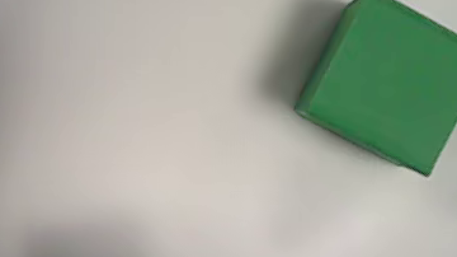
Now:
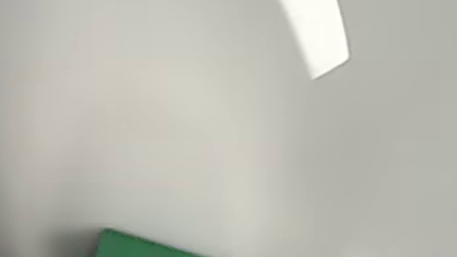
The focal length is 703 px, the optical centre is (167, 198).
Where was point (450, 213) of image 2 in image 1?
out of view
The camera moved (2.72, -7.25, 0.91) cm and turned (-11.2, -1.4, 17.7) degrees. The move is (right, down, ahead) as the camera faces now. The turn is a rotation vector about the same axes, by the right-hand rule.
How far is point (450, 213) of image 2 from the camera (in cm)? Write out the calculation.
In image 1: out of view, so can't triangulate
Depth ≈ 10.7 cm
